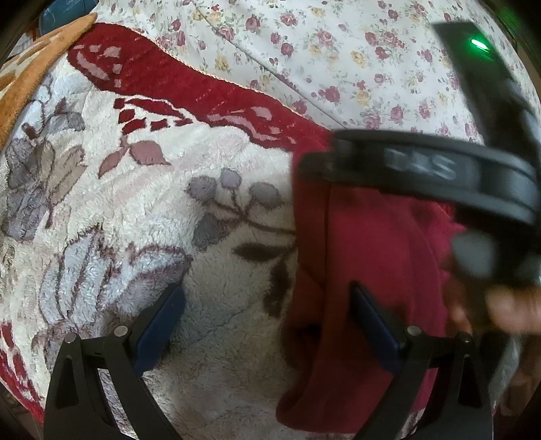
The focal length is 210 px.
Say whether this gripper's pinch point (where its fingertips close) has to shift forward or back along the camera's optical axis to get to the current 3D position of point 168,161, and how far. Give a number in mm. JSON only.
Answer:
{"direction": "forward", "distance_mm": 30}

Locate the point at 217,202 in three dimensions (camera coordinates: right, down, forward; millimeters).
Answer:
(-35, -17, 143)

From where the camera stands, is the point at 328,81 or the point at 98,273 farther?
the point at 328,81

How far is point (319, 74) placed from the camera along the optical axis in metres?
0.24

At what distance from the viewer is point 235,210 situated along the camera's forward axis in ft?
0.48

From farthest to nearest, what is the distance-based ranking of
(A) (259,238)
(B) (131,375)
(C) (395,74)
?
(C) (395,74) → (A) (259,238) → (B) (131,375)

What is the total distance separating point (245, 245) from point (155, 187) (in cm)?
8.2

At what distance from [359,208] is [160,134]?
20.1cm

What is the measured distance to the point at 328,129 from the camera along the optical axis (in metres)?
0.28

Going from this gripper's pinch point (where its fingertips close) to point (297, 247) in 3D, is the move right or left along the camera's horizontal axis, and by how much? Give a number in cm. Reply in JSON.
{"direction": "right", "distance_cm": 2.1}

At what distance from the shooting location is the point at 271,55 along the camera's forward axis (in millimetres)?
226

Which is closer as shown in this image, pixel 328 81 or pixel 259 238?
pixel 259 238

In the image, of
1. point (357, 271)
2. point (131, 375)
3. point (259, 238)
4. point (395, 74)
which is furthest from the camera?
point (395, 74)

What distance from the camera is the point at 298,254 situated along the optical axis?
0.14 metres

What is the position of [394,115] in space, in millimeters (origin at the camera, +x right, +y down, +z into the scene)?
(201, -178, 251)

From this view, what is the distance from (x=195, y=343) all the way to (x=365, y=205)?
148mm

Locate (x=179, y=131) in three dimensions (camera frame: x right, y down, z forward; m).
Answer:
(-0.092, -0.099, 0.186)

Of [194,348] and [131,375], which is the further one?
[194,348]

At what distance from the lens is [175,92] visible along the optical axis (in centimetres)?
21.7

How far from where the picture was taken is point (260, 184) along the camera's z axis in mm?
164

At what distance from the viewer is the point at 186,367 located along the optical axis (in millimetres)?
89

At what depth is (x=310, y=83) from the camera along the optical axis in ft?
0.81

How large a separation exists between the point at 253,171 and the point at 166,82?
206 millimetres

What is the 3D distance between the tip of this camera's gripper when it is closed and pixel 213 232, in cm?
4.7

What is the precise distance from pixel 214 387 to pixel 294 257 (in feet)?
0.32

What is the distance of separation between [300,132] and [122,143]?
210mm

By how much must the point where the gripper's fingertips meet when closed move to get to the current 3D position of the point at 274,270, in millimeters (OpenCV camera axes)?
(4, -7, 1)
